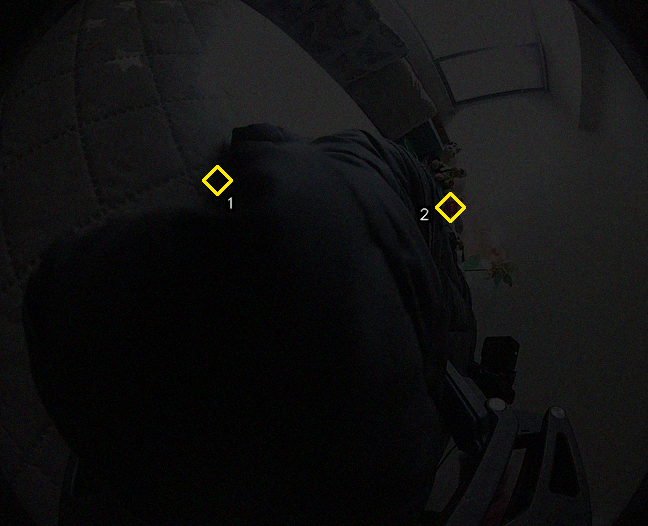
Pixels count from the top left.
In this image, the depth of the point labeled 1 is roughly 14.6 centimeters.
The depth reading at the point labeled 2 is 290.7 centimeters.
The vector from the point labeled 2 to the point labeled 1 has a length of 337.9 centimeters.
